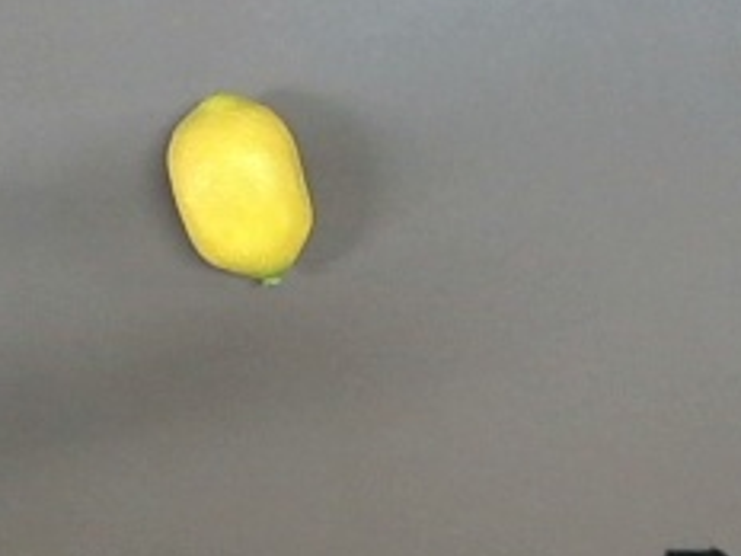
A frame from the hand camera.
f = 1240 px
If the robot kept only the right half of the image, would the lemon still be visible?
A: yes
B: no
B: no

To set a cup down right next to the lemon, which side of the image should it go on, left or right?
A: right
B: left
B: left

